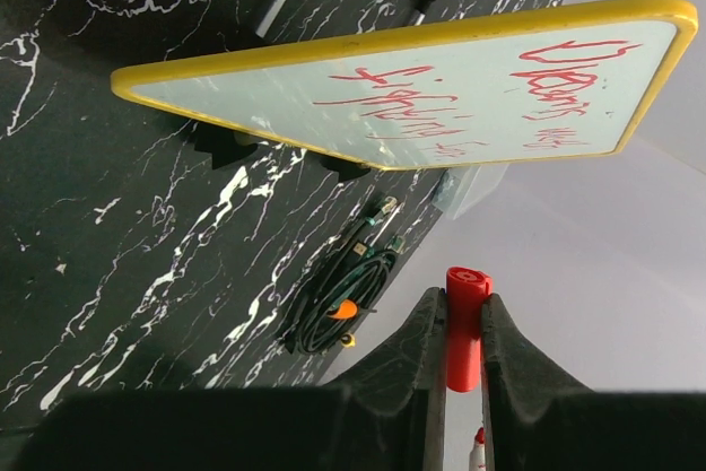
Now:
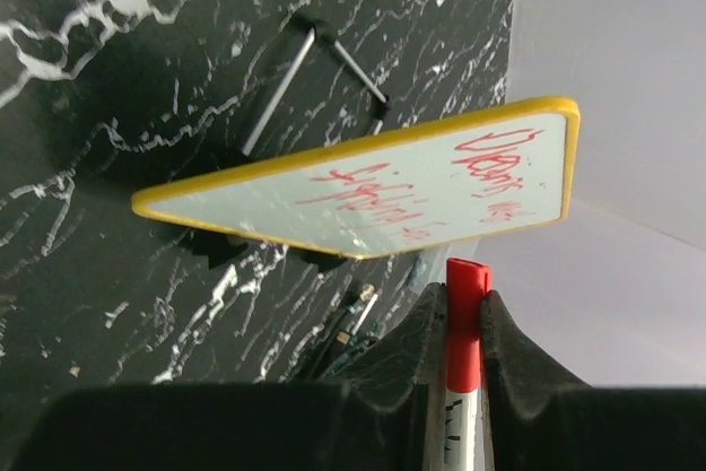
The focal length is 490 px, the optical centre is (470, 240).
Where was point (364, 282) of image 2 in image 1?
[387, 194]
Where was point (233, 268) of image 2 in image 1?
[243, 169]
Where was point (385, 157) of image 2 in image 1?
[430, 58]
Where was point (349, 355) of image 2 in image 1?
[365, 267]
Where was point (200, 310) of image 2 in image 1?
[205, 211]
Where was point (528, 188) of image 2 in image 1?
[591, 115]
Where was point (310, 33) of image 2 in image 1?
out of view
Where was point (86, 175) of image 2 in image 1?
[54, 39]
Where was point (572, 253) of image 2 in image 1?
[607, 186]
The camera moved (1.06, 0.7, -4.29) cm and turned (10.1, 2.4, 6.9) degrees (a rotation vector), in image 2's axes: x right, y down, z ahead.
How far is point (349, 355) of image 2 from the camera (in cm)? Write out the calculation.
Same point in image 1: (365, 267)
Lens distortion: small
Without the rotation = (365, 267) rotated by (-10.1, -2.4, -6.9) degrees = (350, 370)
Shift in y = 370 - 355 = 15 px
Pixels from centre = 370 - 240 = 130 px
Depth = (focal length · move down - pixels from centre · move ahead) / shift = (490 · 0.7 - 130 · (-4.29)) / 15 = (343 - (-557.7)) / 15 = 900.7 / 15 = 60.0 cm
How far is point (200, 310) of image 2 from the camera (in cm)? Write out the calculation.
Same point in image 1: (205, 211)
Lens distortion: small
Without the rotation = (205, 211) rotated by (-10.1, -2.4, -6.9) degrees = (178, 332)
Shift in x = 178 - 200 = -22 px
Pixels from centre = 178 - 470 = -292 px
Depth = (focal length · move right - pixels from centre · move ahead) / shift = (490 · 1.06 - (-292) · (-4.29)) / (-22) = (519.4 - 1252.68) / (-22) = -733.28 / (-22) = 33.3 cm
